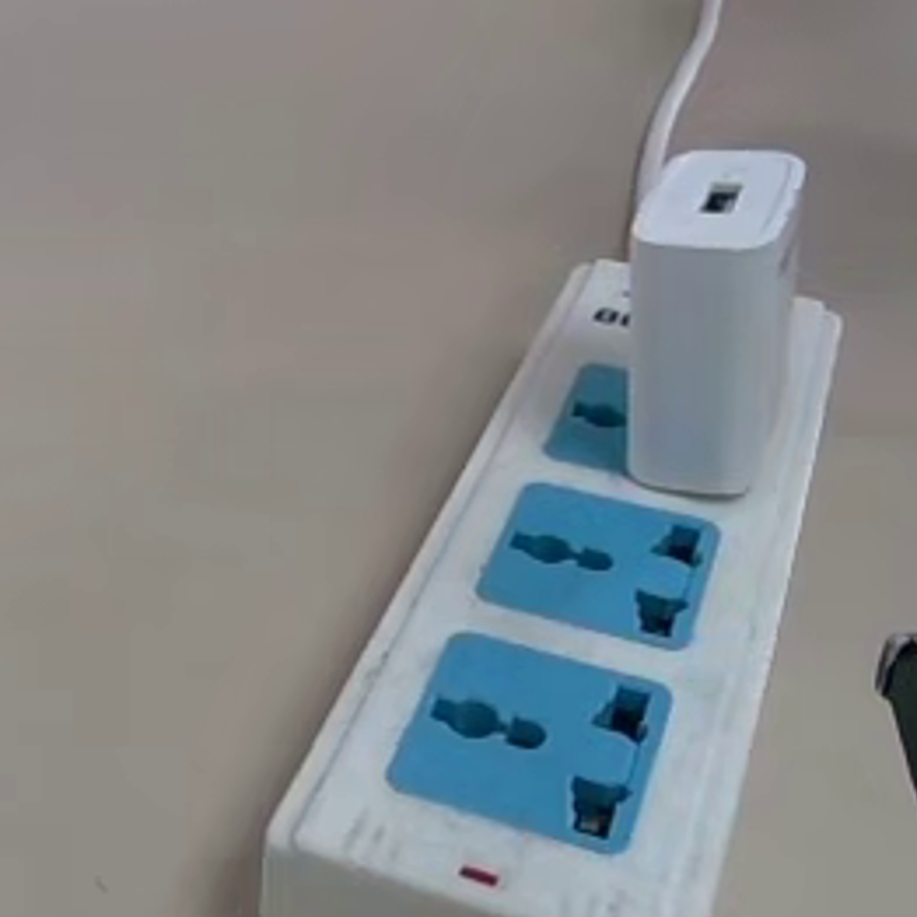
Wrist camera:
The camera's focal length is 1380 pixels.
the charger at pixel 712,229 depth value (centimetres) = 20.8
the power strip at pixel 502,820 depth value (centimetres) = 17.9
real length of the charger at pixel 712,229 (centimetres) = 5.5
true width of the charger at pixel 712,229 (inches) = 0.9
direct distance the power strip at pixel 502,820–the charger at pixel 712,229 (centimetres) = 9.6
